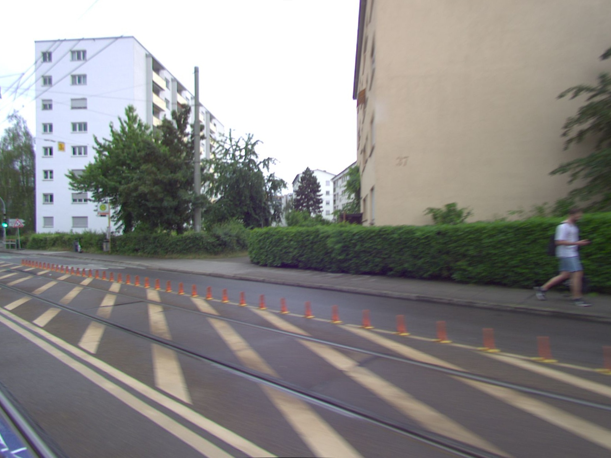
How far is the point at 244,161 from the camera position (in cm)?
3410

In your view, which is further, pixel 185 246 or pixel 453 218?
pixel 185 246

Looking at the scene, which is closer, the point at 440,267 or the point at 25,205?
the point at 440,267

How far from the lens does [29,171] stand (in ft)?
154

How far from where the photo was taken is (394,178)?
13203 mm

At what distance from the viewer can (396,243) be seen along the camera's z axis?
1164cm

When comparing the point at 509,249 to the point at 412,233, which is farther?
the point at 412,233

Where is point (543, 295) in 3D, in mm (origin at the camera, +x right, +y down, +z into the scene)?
(4990, 1360, 8199)

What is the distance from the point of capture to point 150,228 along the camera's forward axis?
26.6 meters

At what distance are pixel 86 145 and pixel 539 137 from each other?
46.9 metres

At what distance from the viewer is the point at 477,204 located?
1290 centimetres

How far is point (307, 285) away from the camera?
11.1 metres

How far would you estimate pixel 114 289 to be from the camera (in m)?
10.4

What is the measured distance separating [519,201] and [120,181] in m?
24.5

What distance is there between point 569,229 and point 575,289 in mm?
1190

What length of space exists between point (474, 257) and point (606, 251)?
2683 mm

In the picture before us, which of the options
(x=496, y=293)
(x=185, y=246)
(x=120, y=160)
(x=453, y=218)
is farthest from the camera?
(x=120, y=160)

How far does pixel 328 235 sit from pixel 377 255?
1.78 m

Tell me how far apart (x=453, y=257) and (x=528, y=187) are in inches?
172

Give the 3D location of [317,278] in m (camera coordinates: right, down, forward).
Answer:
(0.38, 1.55, 12.25)

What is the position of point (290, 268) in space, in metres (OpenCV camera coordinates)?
(-0.61, 1.53, 15.28)

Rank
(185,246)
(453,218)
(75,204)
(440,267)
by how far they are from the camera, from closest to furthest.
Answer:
(440,267), (453,218), (185,246), (75,204)

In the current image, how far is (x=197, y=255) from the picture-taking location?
70.6 ft
